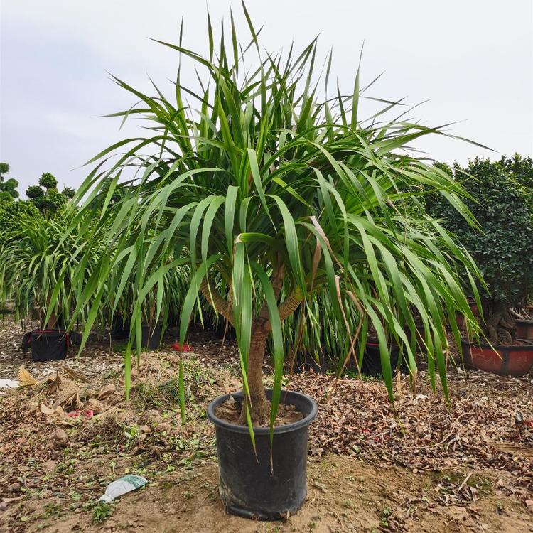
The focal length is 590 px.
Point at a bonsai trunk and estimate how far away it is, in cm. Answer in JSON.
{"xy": [256, 344], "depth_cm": 197.5}
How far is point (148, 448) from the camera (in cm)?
253.2
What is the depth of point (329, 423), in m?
2.716
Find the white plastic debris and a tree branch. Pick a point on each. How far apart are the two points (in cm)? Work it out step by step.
White plastic debris: pixel (122, 487), depth ~ 214.9 cm
Tree branch: pixel (217, 300), depth ~ 196.7 cm
Offset across the image ~ 77.8 cm
Depth offset = 214.9 - 196.7 = 18.2 cm
Total distance = sqrt(offset across the image**2 + depth offset**2) = sqrt(77.8**2 + 18.2**2) = 79.9 cm
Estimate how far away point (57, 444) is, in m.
2.609
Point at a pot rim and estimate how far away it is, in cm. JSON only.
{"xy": [261, 430], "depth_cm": 183.3}
